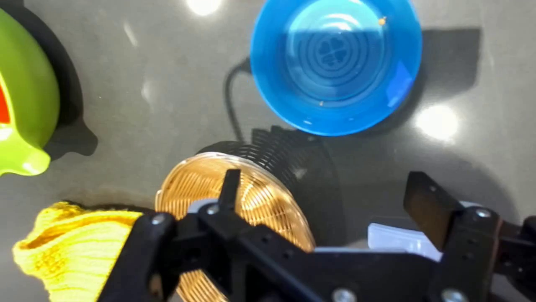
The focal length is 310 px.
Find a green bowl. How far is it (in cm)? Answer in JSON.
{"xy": [29, 92], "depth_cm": 30.0}
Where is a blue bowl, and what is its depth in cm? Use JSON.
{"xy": [331, 119], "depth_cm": 26.3}
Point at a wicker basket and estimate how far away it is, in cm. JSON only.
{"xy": [268, 188], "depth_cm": 30.9}
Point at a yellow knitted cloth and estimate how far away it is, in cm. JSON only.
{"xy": [79, 248], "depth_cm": 38.5}
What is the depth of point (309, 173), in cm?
31.1
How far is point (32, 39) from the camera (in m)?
0.327
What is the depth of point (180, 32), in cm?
30.6
